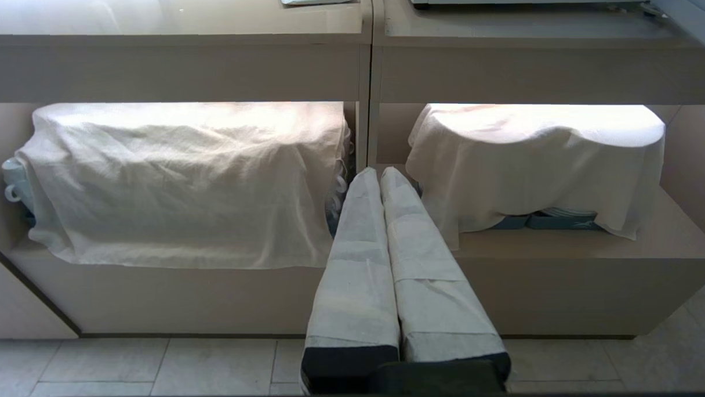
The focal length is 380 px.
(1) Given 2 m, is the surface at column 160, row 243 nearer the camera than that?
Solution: Yes
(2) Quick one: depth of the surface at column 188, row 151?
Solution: About 0.831 m
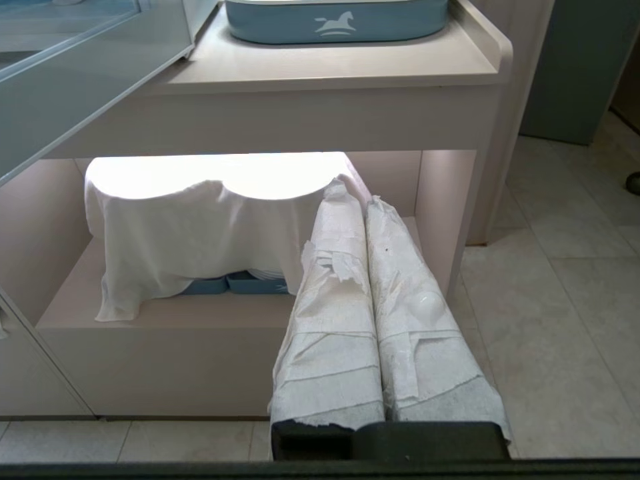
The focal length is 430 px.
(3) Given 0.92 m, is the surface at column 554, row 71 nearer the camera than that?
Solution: No
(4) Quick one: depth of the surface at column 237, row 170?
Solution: About 0.810 m
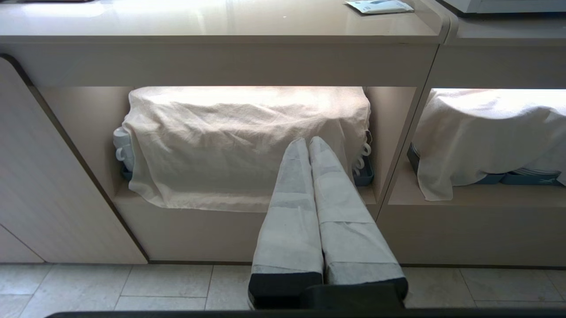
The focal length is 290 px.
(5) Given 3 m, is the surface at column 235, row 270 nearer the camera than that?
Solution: Yes
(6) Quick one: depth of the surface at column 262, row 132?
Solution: About 0.828 m
